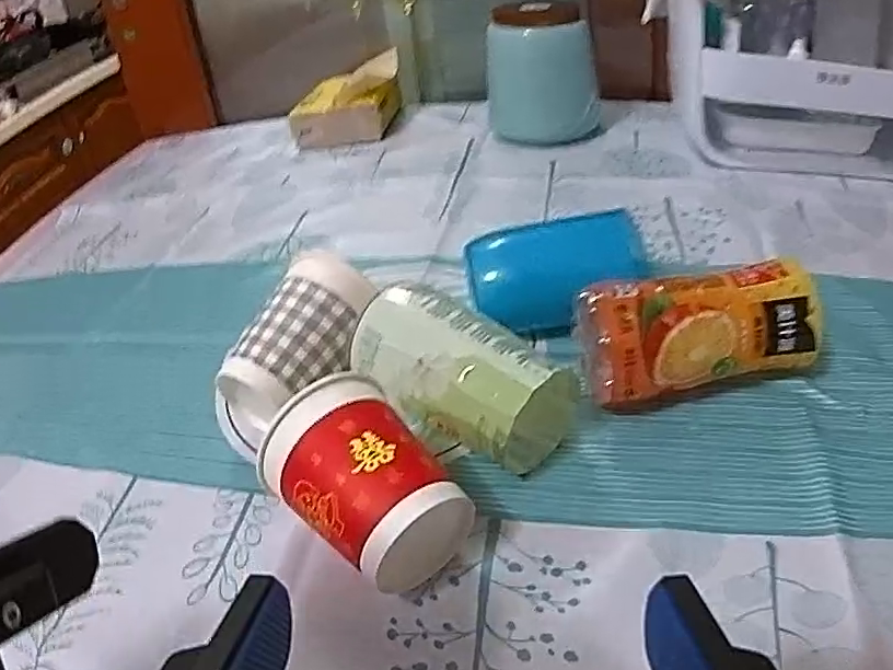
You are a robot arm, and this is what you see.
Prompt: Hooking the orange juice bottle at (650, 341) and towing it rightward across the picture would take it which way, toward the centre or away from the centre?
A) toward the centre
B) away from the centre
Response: B)

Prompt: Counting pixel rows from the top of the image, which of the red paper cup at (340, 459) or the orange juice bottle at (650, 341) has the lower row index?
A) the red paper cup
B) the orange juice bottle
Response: B)

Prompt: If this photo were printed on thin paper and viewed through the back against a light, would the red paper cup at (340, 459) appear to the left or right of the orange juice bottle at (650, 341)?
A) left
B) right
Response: B)

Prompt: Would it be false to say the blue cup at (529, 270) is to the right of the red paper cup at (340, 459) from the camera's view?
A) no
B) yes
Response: A)

